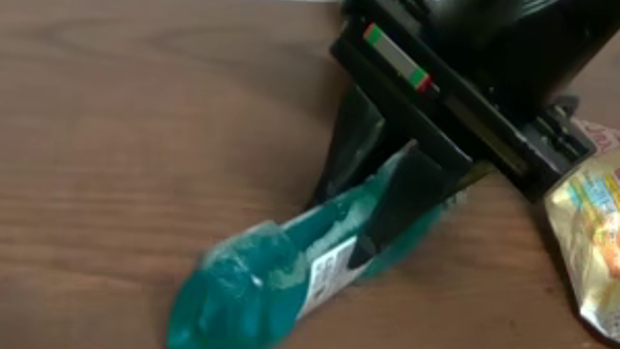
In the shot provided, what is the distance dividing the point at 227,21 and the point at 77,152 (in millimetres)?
220

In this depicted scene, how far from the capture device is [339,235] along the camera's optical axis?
0.29 metres

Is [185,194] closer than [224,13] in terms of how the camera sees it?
Yes

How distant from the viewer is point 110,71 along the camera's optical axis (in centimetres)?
47.0

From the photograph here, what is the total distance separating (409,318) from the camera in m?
0.34

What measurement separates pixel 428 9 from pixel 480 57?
0.04m

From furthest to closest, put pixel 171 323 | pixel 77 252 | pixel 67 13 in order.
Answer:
pixel 67 13 > pixel 77 252 > pixel 171 323

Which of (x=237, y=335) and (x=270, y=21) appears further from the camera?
(x=270, y=21)

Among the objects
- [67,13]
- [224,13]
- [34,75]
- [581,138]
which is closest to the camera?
[581,138]

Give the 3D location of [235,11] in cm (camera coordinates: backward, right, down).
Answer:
(-58.5, -6.6, -14.4)

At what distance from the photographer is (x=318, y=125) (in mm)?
464

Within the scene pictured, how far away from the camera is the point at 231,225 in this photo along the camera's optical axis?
14.50 inches

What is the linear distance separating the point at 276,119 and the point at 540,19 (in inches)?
10.37

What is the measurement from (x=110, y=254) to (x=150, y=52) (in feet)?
0.69

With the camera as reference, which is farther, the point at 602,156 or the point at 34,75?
the point at 34,75

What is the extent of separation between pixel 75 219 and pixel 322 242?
5.61 inches

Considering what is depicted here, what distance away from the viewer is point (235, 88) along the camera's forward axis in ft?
1.58

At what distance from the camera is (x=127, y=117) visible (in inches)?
16.93

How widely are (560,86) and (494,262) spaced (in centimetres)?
17.1

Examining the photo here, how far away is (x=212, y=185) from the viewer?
0.39 meters

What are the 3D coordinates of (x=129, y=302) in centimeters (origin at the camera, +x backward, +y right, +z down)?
(-31.5, -8.3, 5.8)

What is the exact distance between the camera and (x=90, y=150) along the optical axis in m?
0.40

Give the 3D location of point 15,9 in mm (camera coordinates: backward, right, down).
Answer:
(-516, -231, -129)
